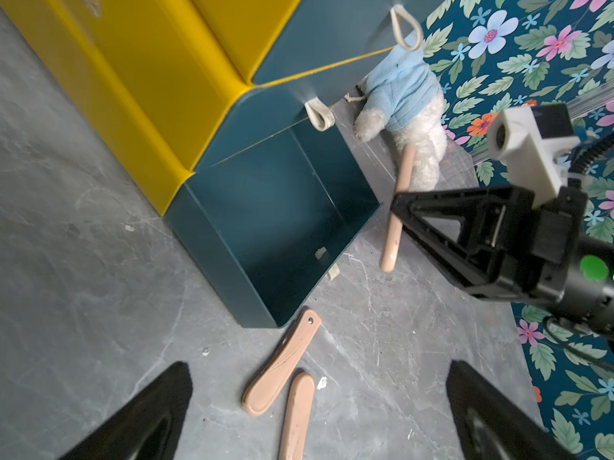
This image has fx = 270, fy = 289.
How far is the bottom drawer at (270, 206) in front of your fingers, counting only the gripper's forward direction? (Unit: mm) around 196 millimeters
sideways offset the bottom drawer at (270, 206) vs gripper
(Unit: mm) left: 57 millimeters
